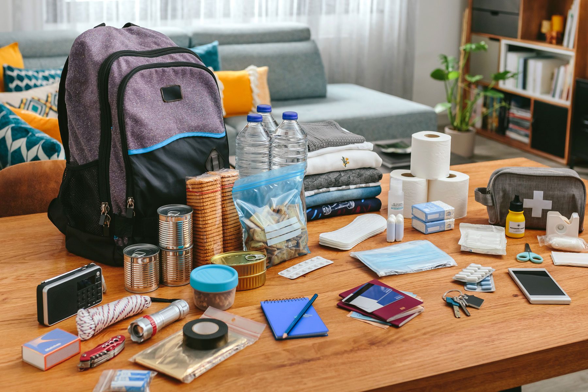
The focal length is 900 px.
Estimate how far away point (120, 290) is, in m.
1.571
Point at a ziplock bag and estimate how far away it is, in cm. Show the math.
Pixel: (194, 358)
Edge pixels: (131, 361), (265, 324)
Size in the image = √((265 - 131)² + (361 - 324)²) = 139 px
Real size ≈ 21.4 cm
Depth = focal length · real size / size in the image = 900 · 21.4 / 139 = 138.6 cm
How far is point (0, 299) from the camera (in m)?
1.544
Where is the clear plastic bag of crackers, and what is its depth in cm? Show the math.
Pixel: (273, 213)
Edge pixels: (267, 171), (281, 262)
Size in the image = √((281 - 267)² + (262 - 171)²) = 92 px
Real size ≈ 16.8 cm
Depth = focal length · real size / size in the image = 900 · 16.8 / 92 = 164.3 cm
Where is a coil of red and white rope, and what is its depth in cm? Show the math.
Pixel: (108, 314)
Edge pixels: (77, 327), (150, 298)
Size in the image = √((150 - 77)² + (327 - 298)²) = 79 px
Real size ≈ 12.6 cm
Depth = focal length · real size / size in the image = 900 · 12.6 / 79 = 143.5 cm
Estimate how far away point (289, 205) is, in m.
1.677
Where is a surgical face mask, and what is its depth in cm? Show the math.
Pixel: (404, 258)
Edge pixels: (351, 256), (454, 260)
Size in the image = √((454 - 351)² + (260 - 256)²) = 103 px
Real size ≈ 19.1 cm
Depth = focal length · real size / size in the image = 900 · 19.1 / 103 = 166.9 cm
